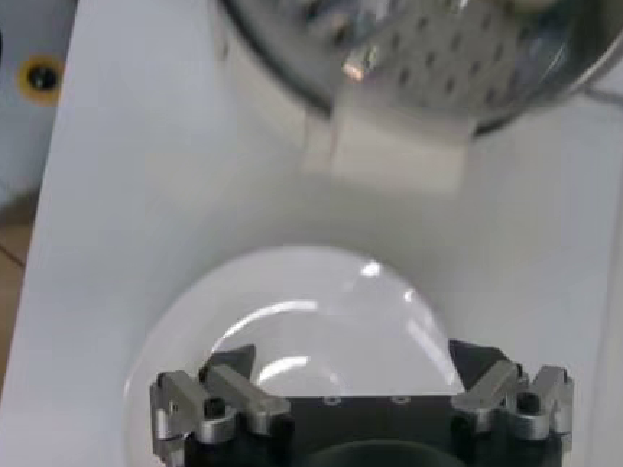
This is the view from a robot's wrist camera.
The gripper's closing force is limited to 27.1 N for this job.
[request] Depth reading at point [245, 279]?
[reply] 16.6 inches
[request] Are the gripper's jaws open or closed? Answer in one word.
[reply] Open
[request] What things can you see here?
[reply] I can see a white plate, a metal container with holes, a white surface and a black and silver gripper.
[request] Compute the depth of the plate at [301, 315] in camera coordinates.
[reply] 17.4 inches
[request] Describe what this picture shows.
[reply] A robot gripper is held over a shiny white plate on a white surface, with a round metal container with holes in it near the top.
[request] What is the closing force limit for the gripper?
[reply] The closing force limit is 27.1 N.
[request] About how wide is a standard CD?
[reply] A standard CD is about 12 centimetres wide.
